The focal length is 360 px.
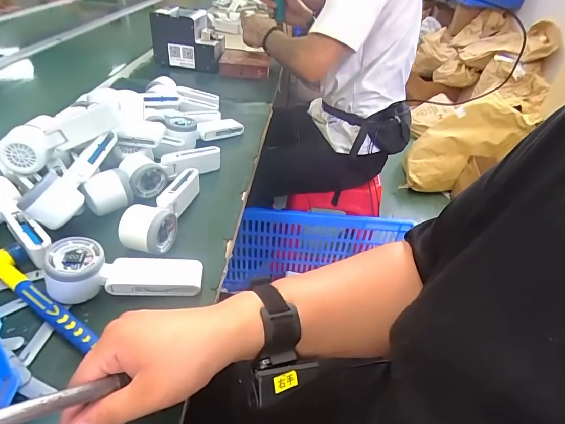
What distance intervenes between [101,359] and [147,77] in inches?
33.70

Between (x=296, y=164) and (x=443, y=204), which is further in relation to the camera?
(x=443, y=204)

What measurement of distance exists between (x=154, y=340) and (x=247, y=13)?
175.7 centimetres

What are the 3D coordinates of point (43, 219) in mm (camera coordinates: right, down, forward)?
(-301, 9, 451)

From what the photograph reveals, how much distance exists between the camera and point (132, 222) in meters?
0.460

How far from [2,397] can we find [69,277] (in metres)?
0.113

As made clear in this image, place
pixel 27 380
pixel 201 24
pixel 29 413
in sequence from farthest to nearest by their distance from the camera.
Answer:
pixel 201 24 > pixel 27 380 > pixel 29 413

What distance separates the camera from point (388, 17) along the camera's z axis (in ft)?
2.665

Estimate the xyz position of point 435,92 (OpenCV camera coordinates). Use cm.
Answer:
(111.0, -86.7, 254.1)

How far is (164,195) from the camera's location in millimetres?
506

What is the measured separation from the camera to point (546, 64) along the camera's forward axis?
2.018m

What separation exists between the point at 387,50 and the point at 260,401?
0.858m

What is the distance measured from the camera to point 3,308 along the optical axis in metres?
0.402

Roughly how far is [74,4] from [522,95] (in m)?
2.434

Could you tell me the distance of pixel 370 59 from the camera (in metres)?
0.894

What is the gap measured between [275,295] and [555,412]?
21.5 cm

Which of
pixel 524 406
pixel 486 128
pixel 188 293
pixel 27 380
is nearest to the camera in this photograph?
pixel 524 406

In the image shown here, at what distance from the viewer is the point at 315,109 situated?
1118mm

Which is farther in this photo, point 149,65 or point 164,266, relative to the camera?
point 149,65

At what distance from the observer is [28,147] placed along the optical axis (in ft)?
1.603

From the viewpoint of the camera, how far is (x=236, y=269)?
126.0cm

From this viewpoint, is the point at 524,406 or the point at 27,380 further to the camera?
the point at 27,380

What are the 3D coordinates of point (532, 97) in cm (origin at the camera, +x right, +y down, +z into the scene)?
(145.9, -66.8, 204.4)
